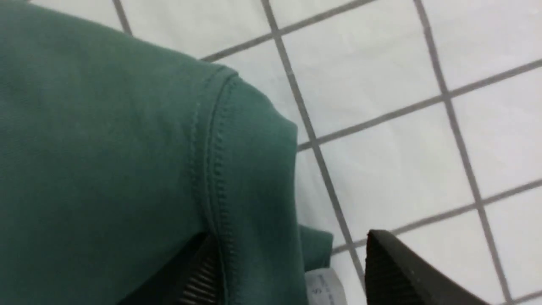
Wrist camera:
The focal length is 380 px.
Query: Could you figure out which of the surface at 206,263 and the surface at 470,278 is farther away?
Result: surface at 470,278
Query: Depth check: is the surface at 105,148 in front of the surface at 105,24 from the camera's point of view? Write 1 for yes and 0 for no.
Result: 1
Query: From the camera, how far is the surface at 358,231? Use millimetres. Just the number.
Result: 155
Query: I'd like to know the distance between the surface at 206,263 and the surface at 470,278. Use millimetres. Just the number.
Result: 117
Query: Work out how far the surface at 33,113 is from the camera's viewpoint. Use millimetres. Just the number.
Result: 117
Query: What's the distance from my viewpoint to the surface at 435,213? Use millimetres. Just the number.
Result: 151
